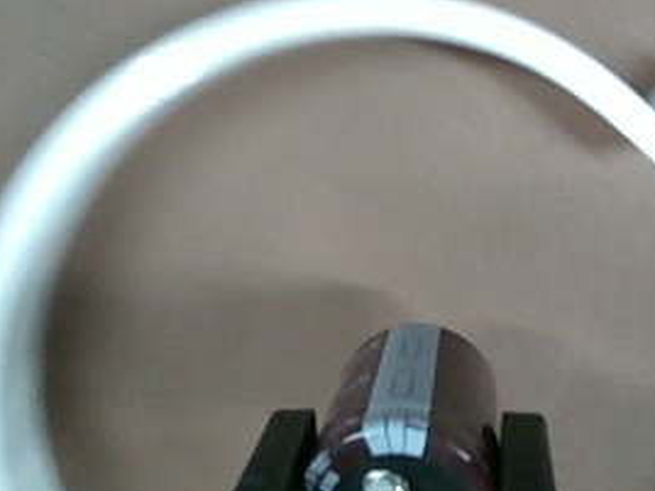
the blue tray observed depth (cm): Blue tray not found.
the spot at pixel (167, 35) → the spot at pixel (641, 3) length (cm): 10.2
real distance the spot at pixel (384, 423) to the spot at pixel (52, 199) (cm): 8.5
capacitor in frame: Yes.
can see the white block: No.
